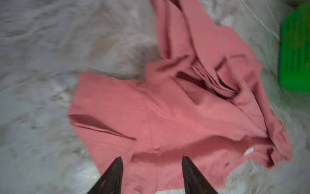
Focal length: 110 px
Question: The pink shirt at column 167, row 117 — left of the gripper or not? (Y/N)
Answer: N

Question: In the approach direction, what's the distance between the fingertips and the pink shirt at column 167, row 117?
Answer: 119 millimeters from the fingertips.

